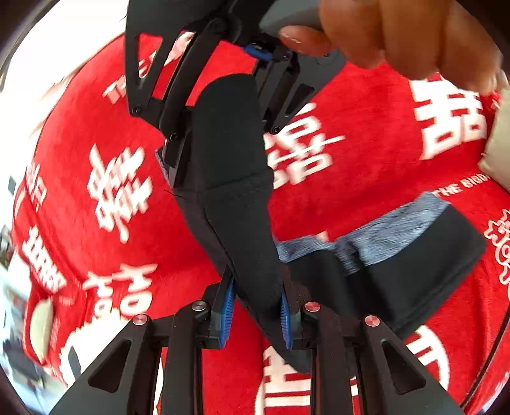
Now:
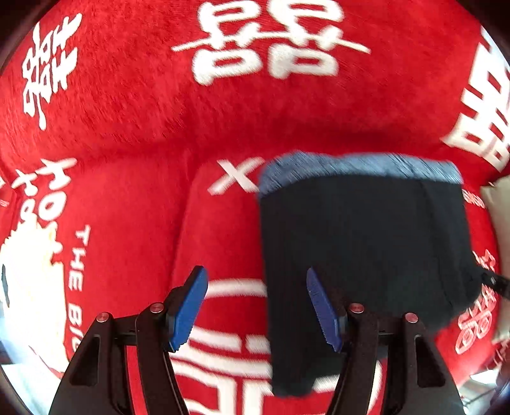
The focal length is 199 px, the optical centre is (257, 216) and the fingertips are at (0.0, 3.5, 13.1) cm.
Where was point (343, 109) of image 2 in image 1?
[342, 184]
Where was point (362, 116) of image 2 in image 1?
[355, 182]
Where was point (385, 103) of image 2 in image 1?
[366, 165]
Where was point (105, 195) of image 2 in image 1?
[190, 292]
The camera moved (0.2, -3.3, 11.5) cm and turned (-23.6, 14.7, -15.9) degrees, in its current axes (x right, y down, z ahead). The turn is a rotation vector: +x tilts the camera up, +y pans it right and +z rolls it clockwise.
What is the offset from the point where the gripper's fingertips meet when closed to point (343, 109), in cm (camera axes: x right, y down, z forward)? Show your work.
Match in image 1: (342, 184)
Lens distortion: too large to triangulate
Depth by eye ≈ 17.4 cm
Right of the camera ≈ 9.1 cm
Down from the camera ≈ -11.4 cm
Offset = (right, down, depth) - fingertips = (9.1, -11.4, 17.4) - (0.0, 3.5, 13.1) = (9.1, -14.9, 4.3) cm
Between the fingers? no
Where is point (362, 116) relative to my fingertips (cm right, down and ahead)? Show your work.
Match in image 1: (355, 182)
Lens distortion: too large to triangulate
Depth by eye ≈ 17.7 cm
Right of the camera ≈ 11.7 cm
Down from the camera ≈ -11.2 cm
Offset = (right, down, depth) - fingertips = (11.7, -11.2, 17.7) - (0.0, 3.5, 13.1) = (11.7, -14.7, 4.6) cm
Between the fingers? no
